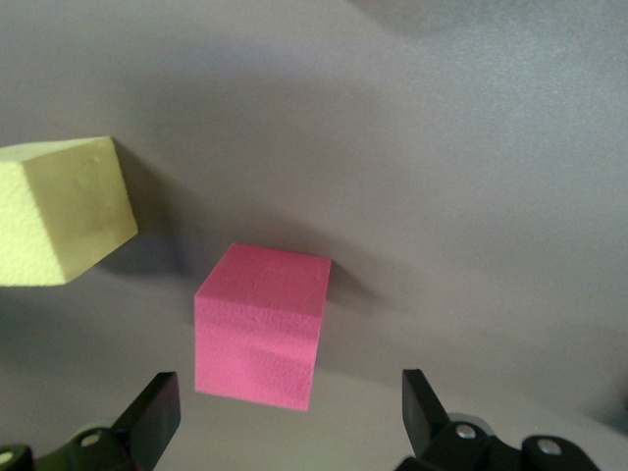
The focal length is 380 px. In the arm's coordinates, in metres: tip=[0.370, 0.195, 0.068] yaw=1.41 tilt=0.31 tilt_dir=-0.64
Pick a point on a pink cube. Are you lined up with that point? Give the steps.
Pink cube: at (260, 301)
Spot straight below the gripper: (298, 350)
Gap right in the picture: about -0.018 m
Gap up in the picture: about 0.022 m
Picture right, in the arm's axes = (cos(yaw), sin(yaw)) = (cos(1.41), sin(1.41)) = (0.160, 0.987)
Picture up, in the arm's axes = (-sin(yaw), cos(yaw)) = (-0.987, 0.160)
Move = gap right * picture right + gap up * picture up = -0.018 * (0.160, 0.987) + 0.022 * (-0.987, 0.160) = (-0.025, -0.014) m
Target = tip + move = (0.370, 0.195) + (-0.025, -0.014) = (0.345, 0.181) m
Distance to move = sqrt((-0.025)^2 + (-0.014)^2) = 0.029 m
Lined up (within 0.02 m)? 0.029 >= 0.02, so no
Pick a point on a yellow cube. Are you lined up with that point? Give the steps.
Yellow cube: at (66, 215)
Spot straight below the gripper: (298, 350)
Gap right in the picture: about -0.111 m
Gap up in the picture: about 0.061 m
Picture right, in the arm's axes = (cos(yaw), sin(yaw)) = (cos(1.41), sin(1.41)) = (0.160, 0.987)
Picture up, in the arm's axes = (-sin(yaw), cos(yaw)) = (-0.987, 0.160)
Move = gap right * picture right + gap up * picture up = -0.111 * (0.160, 0.987) + 0.061 * (-0.987, 0.160) = (-0.078, -0.100) m
Target = tip + move = (0.370, 0.195) + (-0.078, -0.100) = (0.292, 0.095) m
Distance to move = sqrt((-0.078)^2 + (-0.100)^2) = 0.127 m
Lined up (within 0.02 m)? 0.127 >= 0.02, so no
